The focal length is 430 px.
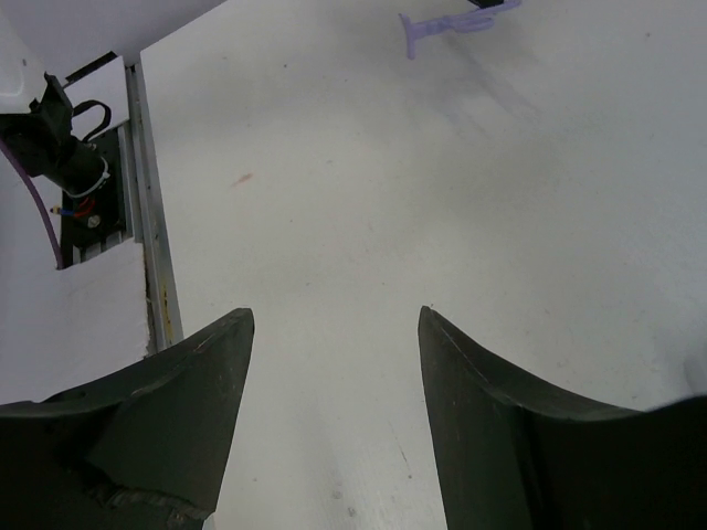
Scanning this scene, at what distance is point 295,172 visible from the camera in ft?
1.555

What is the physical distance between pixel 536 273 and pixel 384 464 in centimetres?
18.5

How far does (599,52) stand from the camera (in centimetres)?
41.8

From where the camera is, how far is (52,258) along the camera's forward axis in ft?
1.779

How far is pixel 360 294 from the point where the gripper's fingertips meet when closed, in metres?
0.231

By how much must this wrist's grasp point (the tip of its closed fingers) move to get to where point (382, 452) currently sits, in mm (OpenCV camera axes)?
(27, 115, 165)

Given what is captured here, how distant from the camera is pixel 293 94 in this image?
0.539 meters

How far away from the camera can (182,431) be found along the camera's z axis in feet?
0.299

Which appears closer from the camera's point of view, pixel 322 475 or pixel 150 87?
pixel 322 475

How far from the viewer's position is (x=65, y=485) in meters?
0.058

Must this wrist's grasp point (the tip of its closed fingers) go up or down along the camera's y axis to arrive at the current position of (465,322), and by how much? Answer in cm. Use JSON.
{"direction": "down", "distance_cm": 2.4}

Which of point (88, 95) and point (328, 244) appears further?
point (88, 95)

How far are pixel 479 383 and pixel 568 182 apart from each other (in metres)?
0.336

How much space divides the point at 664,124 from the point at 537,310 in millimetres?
202

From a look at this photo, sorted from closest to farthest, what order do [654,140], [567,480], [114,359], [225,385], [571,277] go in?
[567,480]
[225,385]
[571,277]
[654,140]
[114,359]

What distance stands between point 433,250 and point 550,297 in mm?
102

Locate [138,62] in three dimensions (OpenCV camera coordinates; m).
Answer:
(-0.366, -0.355, 0.727)

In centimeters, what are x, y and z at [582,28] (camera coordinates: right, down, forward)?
(23.5, -25.0, 43.9)

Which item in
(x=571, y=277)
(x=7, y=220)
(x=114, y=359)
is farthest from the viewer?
(x=7, y=220)

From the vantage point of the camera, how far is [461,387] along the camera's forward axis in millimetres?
95

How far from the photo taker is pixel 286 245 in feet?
1.415

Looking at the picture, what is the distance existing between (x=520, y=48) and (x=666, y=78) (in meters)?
0.141

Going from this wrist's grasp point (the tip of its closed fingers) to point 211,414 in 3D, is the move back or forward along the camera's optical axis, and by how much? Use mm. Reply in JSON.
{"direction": "back", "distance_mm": 40}

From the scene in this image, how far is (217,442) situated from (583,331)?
280 millimetres

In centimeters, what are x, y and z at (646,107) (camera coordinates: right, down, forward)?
(25.7, -14.3, 37.4)

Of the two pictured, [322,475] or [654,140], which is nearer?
[322,475]

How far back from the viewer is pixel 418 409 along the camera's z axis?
320mm
